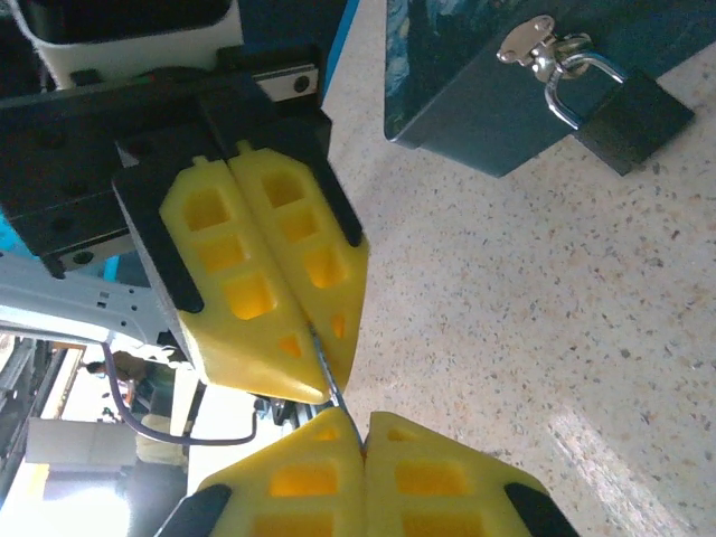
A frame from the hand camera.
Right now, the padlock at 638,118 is 15.7 cm from the gripper tips.
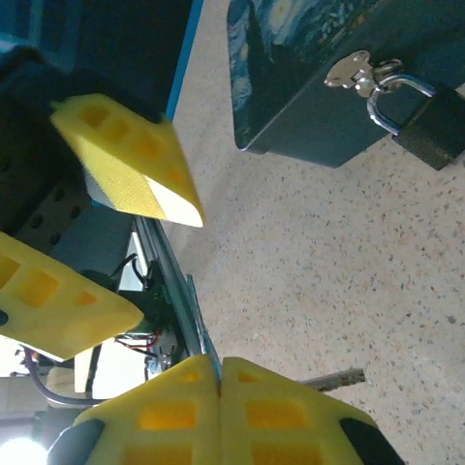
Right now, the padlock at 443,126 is 15.4 cm from the gripper tips.
